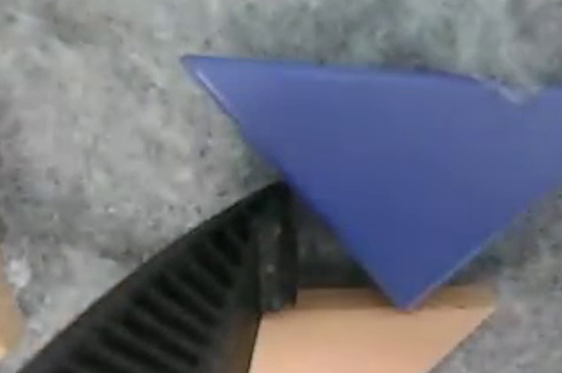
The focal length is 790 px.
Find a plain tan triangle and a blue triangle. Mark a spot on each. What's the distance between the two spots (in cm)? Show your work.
Plain tan triangle: pixel (337, 358), depth ≈ 11.8 cm
Blue triangle: pixel (416, 164), depth ≈ 11.2 cm
Offset in the image plane ≈ 3.1 cm
Depth offset = 11.8 - 11.2 = 0.6 cm
Straight-line distance = √(offset in the image plane² + depth offset²) = √(3.1² + 0.6²) = 3.2 cm
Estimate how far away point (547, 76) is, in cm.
11.8
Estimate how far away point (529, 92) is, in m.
0.11
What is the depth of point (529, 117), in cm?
11.1
